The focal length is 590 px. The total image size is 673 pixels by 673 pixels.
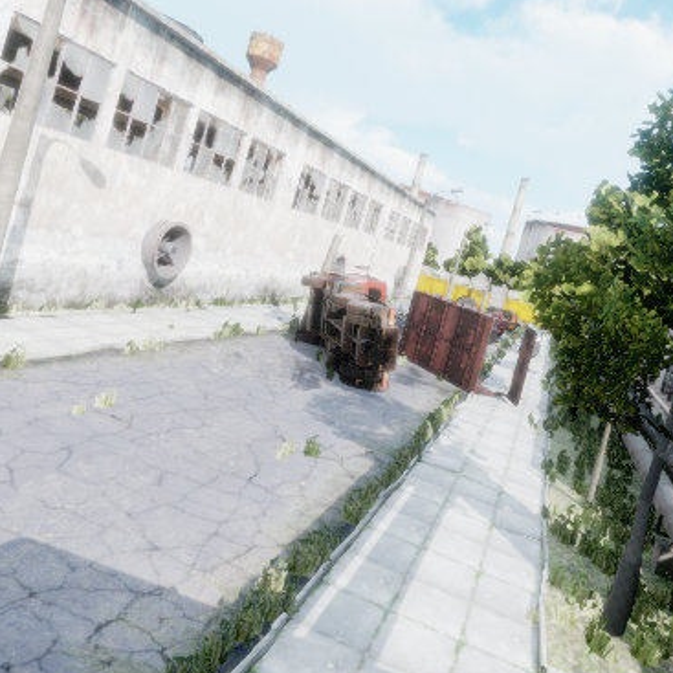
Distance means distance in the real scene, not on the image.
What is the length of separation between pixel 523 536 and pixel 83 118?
51093 millimetres

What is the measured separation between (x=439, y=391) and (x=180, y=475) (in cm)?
1328

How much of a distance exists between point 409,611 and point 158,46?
18858mm

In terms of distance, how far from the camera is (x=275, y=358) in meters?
21.0

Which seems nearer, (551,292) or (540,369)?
(551,292)

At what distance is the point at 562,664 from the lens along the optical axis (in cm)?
816

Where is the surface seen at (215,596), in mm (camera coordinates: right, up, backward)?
(-1391, -3066, -7894)

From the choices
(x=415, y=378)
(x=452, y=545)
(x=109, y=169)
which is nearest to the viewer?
(x=452, y=545)

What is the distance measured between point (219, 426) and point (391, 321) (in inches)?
303

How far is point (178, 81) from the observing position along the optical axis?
2103 cm

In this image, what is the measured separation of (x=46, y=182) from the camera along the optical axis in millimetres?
17875

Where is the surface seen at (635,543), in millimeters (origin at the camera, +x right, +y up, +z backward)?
(4538, -3078, -8914)

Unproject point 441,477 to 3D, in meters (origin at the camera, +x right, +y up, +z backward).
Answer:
(2.44, -3.11, -13.72)

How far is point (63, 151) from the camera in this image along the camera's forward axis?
17934 mm

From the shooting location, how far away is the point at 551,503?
13.8m

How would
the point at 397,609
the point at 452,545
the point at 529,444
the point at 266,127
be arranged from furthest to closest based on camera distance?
the point at 266,127 → the point at 529,444 → the point at 452,545 → the point at 397,609

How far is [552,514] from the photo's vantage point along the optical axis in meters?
13.2

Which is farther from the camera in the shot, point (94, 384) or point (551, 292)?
point (94, 384)

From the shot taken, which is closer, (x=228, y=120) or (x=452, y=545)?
(x=452, y=545)

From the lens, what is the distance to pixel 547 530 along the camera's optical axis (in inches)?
482

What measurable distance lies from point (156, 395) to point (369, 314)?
7271 millimetres

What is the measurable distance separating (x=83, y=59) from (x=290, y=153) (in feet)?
37.4

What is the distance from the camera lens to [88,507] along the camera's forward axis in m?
9.30
